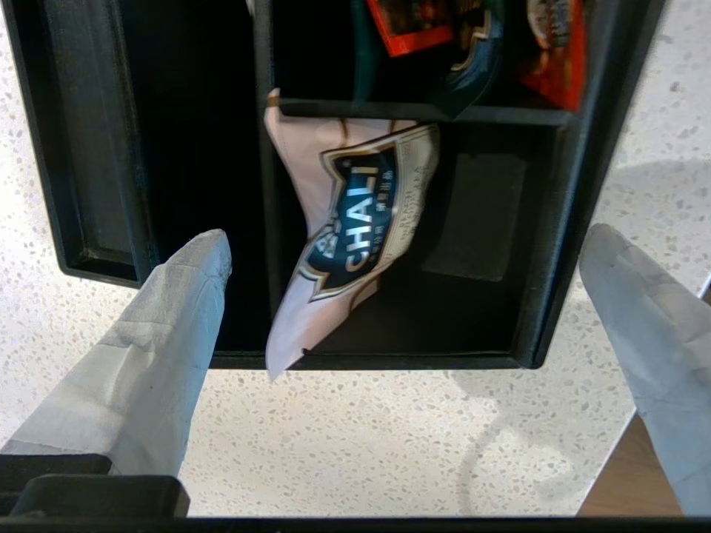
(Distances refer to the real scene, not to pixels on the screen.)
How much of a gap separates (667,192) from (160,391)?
191 mm

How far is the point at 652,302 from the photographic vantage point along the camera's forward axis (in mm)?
101

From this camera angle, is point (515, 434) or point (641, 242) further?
point (515, 434)

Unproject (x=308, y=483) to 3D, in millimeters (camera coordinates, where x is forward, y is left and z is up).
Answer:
(318, 31, -145)

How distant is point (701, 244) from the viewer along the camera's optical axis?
0.627 feet

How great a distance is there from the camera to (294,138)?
4.92 inches

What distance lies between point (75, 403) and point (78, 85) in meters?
0.18

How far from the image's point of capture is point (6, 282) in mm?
301

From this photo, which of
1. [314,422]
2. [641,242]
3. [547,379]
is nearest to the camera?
[641,242]

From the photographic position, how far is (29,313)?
12.21 inches

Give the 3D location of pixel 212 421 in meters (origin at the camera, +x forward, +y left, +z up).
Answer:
(0.311, 0.092, -0.101)

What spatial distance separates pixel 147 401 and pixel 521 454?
0.778ft

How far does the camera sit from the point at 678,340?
0.298ft

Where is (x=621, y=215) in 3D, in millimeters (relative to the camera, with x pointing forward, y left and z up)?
(193, -108, 21)

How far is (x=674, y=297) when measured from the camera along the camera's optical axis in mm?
100

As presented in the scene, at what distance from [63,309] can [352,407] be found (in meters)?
0.19

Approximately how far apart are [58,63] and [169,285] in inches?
6.30

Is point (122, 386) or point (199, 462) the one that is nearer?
point (122, 386)

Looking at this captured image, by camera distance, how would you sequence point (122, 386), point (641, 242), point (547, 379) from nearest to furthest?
1. point (122, 386)
2. point (641, 242)
3. point (547, 379)

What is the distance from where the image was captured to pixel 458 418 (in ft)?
0.88

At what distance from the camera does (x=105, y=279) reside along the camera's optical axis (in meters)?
0.25

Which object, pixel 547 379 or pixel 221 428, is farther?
pixel 221 428

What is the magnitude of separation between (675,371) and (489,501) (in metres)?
0.23
